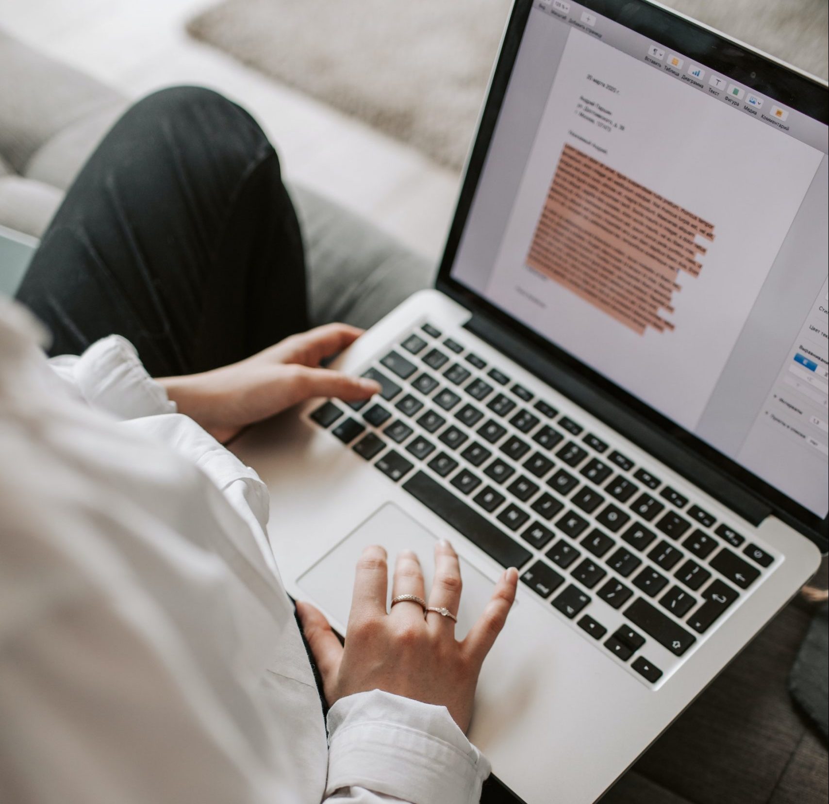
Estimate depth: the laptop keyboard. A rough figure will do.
The camera is separated from the laptop keyboard by 78 centimeters.
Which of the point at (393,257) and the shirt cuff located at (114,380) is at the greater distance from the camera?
Seen from the camera, of the point at (393,257) and the shirt cuff located at (114,380) the further one is the point at (393,257).
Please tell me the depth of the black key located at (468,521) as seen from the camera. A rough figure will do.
The black key located at (468,521) is at a depth of 77 centimeters.
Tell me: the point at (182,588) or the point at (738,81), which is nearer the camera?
Comparing how far the point at (182,588) and the point at (738,81) are from the camera, the nearer is the point at (182,588).
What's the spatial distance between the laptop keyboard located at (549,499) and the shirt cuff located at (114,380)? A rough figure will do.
As the crow flies, the laptop keyboard located at (549,499) to the shirt cuff located at (114,380) is 27 centimeters.
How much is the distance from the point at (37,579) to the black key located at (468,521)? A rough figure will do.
Measured in 3D, the distance from the point at (37,579) to the black key located at (468,521) is 36 centimeters.
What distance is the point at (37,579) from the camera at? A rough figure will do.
In this image, the depth of the point at (37,579) is roughly 45 centimeters.
